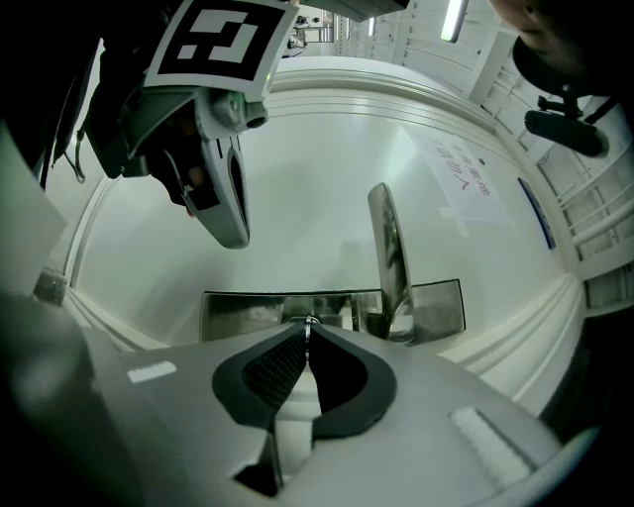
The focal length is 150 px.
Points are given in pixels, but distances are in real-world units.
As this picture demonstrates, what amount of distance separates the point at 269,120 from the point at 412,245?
428mm

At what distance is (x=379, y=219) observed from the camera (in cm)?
12.6

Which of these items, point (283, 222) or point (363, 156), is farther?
point (363, 156)

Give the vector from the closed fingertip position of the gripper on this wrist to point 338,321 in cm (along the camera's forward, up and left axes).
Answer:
(3.9, -2.2, -3.0)

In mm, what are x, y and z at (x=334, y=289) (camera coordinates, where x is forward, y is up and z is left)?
(160, -44, -20)

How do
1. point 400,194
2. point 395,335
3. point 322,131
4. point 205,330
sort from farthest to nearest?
point 322,131, point 400,194, point 205,330, point 395,335

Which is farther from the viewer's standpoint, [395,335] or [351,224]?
[351,224]

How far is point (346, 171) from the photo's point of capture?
22.2cm

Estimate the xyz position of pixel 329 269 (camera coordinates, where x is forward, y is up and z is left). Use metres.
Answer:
(0.167, -0.023, -0.015)

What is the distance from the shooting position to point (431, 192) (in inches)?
8.12

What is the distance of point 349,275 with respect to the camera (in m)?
0.164

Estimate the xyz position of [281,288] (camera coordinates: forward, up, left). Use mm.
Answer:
(161, -44, 38)

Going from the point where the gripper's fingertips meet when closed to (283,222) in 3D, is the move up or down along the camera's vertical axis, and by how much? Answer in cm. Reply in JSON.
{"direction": "up", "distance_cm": 8.9}

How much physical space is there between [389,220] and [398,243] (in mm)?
22

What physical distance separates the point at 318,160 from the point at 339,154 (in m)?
0.041

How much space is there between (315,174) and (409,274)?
19.7 centimetres

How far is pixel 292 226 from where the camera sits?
0.189 meters

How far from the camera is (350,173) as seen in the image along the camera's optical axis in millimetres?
220

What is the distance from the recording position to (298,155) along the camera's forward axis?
23.9cm

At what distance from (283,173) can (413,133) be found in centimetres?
34.6

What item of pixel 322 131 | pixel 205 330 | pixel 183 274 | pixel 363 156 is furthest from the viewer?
pixel 322 131

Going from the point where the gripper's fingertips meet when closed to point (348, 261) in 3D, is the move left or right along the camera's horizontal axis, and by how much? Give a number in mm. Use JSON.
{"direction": "right", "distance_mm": 45}

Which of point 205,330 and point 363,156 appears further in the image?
point 363,156

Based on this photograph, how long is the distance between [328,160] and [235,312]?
0.263 m

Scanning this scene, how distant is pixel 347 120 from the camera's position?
0.955ft

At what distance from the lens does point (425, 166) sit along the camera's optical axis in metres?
0.229

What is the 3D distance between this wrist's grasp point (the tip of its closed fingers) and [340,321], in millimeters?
55
